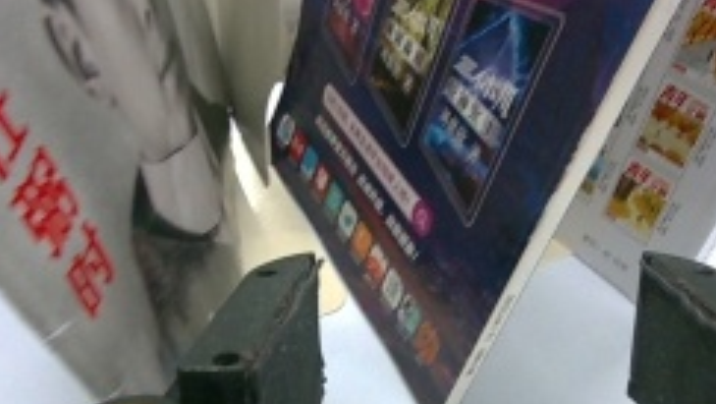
The surface at [304, 148] lies at roughly 0.32 m from the camera.
The range from the camera to the surface at [343, 207] is 0.28 m.
The estimated depth of the dark purple-covered book at [467, 107] from the camera is 0.21 m.
From the surface at [128, 57] to the dark purple-covered book at [467, 107] it is 0.10 m.
Looking through the camera, the surface at [449, 7] is about 0.21 m away.
The camera is separated from the surface at [634, 119] by 0.26 m.
Of the two, the surface at [128, 57] and the surface at [299, 116], the one nearest the camera is the surface at [128, 57].
Seen from the camera, the surface at [148, 305] lies at a depth of 0.17 m.
